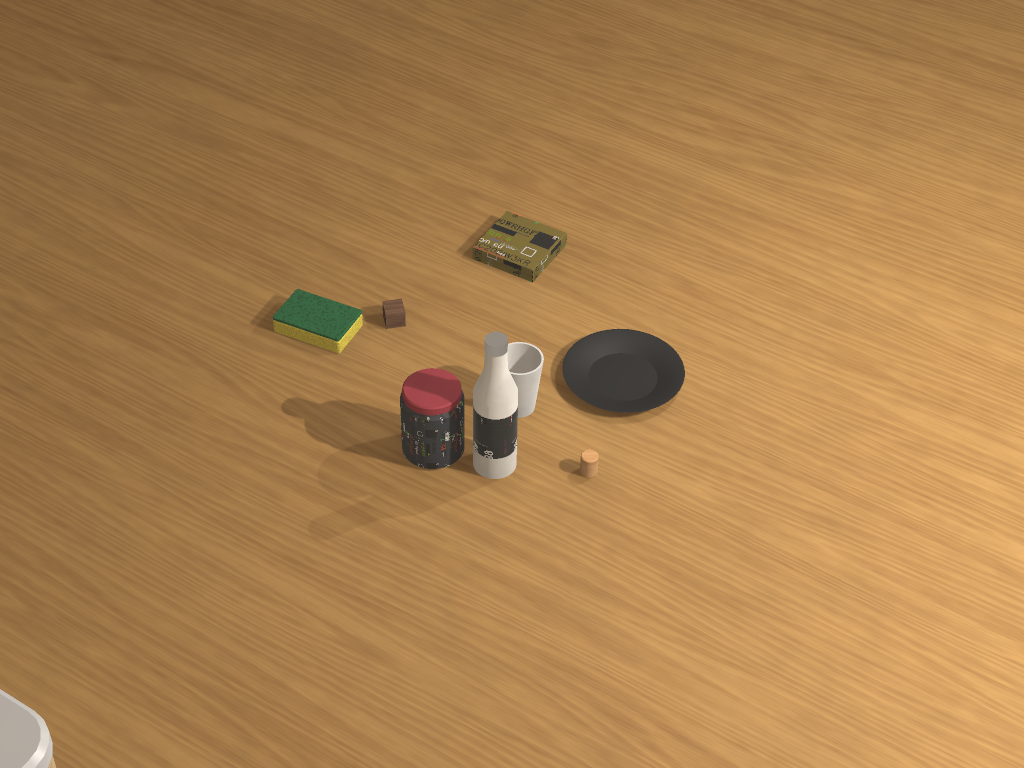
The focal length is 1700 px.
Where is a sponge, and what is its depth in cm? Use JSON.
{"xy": [318, 320], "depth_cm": 250.7}
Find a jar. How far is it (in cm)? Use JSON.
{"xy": [432, 418], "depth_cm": 226.2}
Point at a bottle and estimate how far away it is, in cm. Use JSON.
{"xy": [495, 412], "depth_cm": 223.4}
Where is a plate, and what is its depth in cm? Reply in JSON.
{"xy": [623, 370], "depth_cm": 247.8}
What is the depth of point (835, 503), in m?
2.299
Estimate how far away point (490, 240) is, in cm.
265.7
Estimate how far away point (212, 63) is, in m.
3.052
